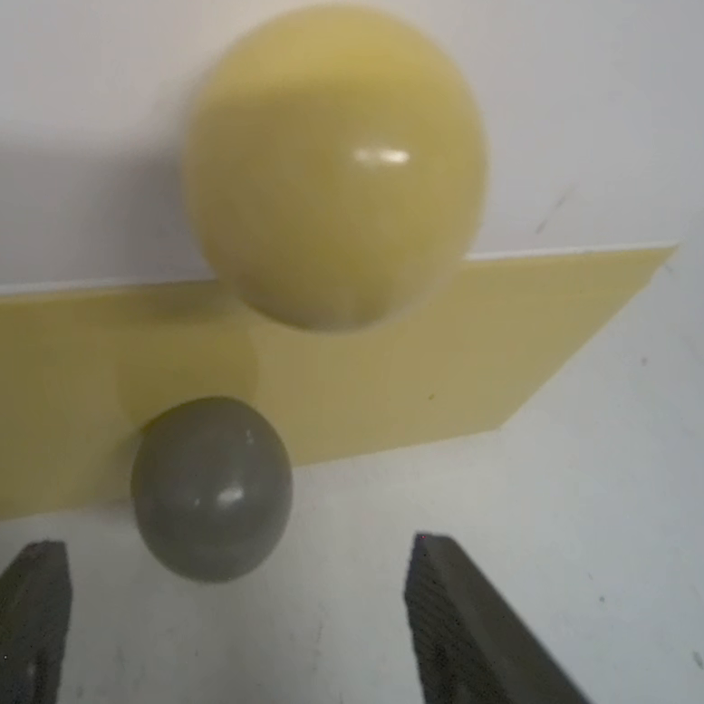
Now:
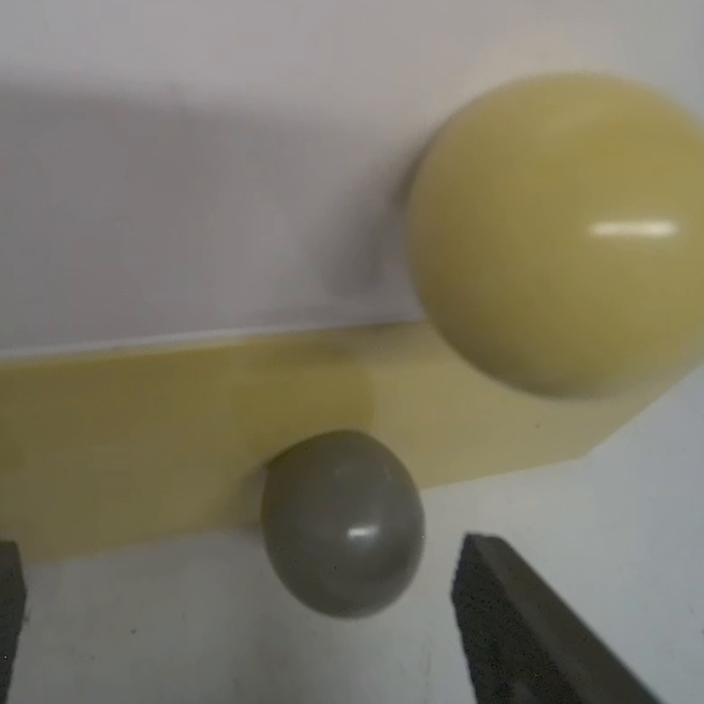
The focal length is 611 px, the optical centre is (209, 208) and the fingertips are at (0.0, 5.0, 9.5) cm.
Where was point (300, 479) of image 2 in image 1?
[168, 444]
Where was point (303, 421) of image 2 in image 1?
[173, 385]
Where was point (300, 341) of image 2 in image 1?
[127, 296]
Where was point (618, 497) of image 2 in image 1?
[527, 471]
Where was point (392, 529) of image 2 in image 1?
[254, 491]
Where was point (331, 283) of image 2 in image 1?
[138, 234]
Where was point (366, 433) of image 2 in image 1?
[241, 400]
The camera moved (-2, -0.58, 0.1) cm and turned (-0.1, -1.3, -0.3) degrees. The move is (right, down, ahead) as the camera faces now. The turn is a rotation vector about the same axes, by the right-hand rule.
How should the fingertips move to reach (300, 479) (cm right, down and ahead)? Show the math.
Same point in image 1: (168, 444)
Lens distortion: small
With the camera's turn undone = (168, 444) rotated by (0.1, 1.3, 0.3) degrees = (181, 442)
Disparity in x = 181 - 300 = -119 px
Pixels from centre = 181 - 209 = -28 px
Depth = (focal length × move right - pixels from centre × move ahead) / disparity = (611 × (-2) - (-28) × 0.1) / (-119) = (-1222 - (-2.8)) / (-119) = -1219.2 / (-119) = 10.2 cm
Right of the camera ≈ 1.5 cm
Down from the camera ≈ 4.3 cm
From the fingertips = (right, down, depth) - fingertips = (1.5, 4.3, 10.2) - (0.0, 5.0, 9.5) = (1.5, -0.7, 0.7) cm
Is that point where the fingertips would close? maybe
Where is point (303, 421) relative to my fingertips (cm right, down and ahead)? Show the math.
Same point in image 1: (173, 385)
Lens distortion: small
With the camera's turn undone = (173, 385) rotated by (0.1, 1.3, 0.3) degrees = (186, 383)
Disparity in x = 186 - 303 = -117 px
Pixels from centre = 186 - 209 = -23 px
Depth = (focal length × move right - pixels from centre × move ahead) / disparity = (611 × (-2) - (-23) × 0.1) / (-117) = (-1222 - (-2.3)) / (-117) = -1219.7 / (-117) = 10.4 cm
Right of the camera ≈ 1.6 cm
Down from the camera ≈ 3.4 cm
From the fingertips = (right, down, depth) - fingertips = (1.6, 3.4, 10.4) - (0.0, 5.0, 9.5) = (1.6, -1.6, 0.9) cm
Is that point where the fingertips would close? no
